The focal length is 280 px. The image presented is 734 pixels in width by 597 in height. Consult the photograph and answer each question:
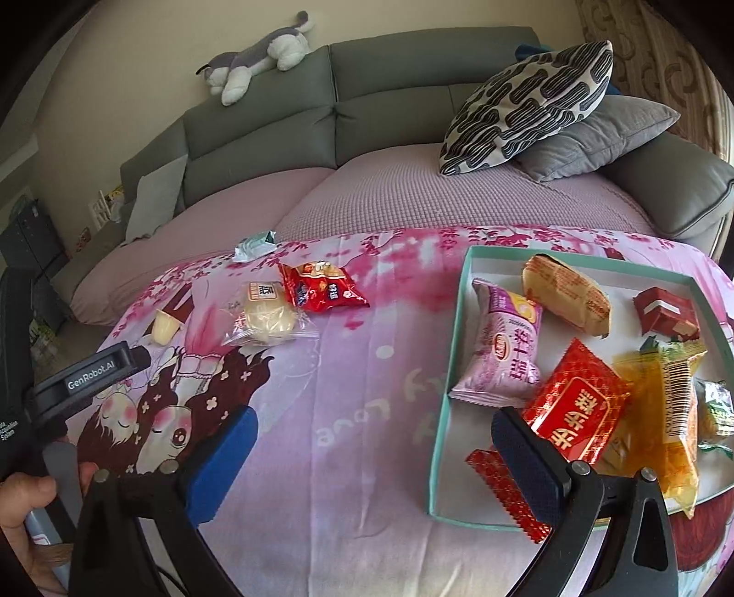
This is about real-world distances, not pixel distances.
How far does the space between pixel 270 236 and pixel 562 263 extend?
407mm

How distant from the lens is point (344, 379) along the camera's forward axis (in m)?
0.215

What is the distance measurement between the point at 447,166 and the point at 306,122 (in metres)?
0.673

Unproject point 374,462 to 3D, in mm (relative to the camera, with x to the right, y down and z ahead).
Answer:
(1, 88, 165)

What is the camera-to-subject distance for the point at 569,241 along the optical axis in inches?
10.50

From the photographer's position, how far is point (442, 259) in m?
0.291

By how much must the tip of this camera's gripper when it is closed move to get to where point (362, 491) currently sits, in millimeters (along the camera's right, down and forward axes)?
(-7, 66, 24)

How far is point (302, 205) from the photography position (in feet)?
1.728

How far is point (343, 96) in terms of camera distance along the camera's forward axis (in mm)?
772

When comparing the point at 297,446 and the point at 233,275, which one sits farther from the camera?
the point at 233,275

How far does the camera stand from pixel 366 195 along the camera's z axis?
17.77 inches

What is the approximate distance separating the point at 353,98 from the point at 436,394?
1.023 metres

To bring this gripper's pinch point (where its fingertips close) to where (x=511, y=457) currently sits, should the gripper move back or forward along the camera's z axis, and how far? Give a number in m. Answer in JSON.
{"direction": "back", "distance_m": 0.046}

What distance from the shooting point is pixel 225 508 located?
153 millimetres

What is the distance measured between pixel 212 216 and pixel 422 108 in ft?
2.345

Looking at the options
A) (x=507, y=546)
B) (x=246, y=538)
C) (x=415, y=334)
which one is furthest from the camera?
(x=415, y=334)

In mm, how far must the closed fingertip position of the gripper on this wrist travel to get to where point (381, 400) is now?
69

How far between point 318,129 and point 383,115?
236 mm

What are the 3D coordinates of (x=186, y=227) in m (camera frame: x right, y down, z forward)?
(-0.579, -0.302, 0.705)

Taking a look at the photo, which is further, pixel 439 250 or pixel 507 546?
pixel 439 250

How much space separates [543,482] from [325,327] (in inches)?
8.78

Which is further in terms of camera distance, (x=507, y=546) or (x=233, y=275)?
(x=233, y=275)

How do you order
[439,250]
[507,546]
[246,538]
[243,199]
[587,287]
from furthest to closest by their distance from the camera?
1. [243,199]
2. [439,250]
3. [587,287]
4. [246,538]
5. [507,546]

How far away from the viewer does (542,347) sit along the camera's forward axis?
0.623 feet

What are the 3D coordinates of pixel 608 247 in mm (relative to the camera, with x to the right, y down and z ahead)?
(289, -94, 245)

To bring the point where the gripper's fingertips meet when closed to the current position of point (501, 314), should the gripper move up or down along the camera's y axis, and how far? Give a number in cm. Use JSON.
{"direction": "up", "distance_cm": 4.3}

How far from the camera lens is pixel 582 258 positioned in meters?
0.215
